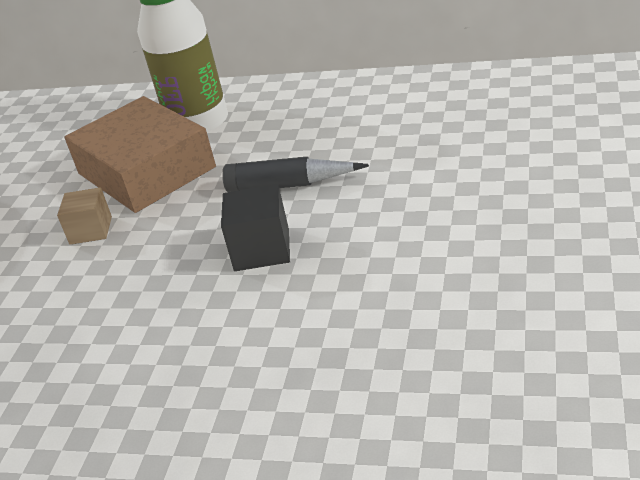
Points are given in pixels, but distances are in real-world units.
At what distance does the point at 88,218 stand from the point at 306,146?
15.0 centimetres

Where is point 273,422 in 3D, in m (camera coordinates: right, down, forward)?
(-0.021, 0.083, 0.418)

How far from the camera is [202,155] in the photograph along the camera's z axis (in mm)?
591

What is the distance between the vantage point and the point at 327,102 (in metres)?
0.647

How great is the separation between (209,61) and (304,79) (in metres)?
0.086

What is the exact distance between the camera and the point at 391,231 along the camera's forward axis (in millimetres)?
516

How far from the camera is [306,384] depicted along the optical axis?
0.433 m

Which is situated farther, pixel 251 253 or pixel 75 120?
pixel 75 120

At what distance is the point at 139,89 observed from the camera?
2.345ft

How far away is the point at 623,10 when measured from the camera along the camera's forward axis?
86.3 cm

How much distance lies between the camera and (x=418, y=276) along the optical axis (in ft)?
1.580

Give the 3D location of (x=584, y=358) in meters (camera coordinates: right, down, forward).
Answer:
(0.121, 0.054, 0.417)

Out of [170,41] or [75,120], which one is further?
[75,120]

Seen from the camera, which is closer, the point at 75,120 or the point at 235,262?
the point at 235,262

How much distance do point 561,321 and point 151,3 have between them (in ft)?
1.094

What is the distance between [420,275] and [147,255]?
164mm

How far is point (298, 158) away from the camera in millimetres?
560
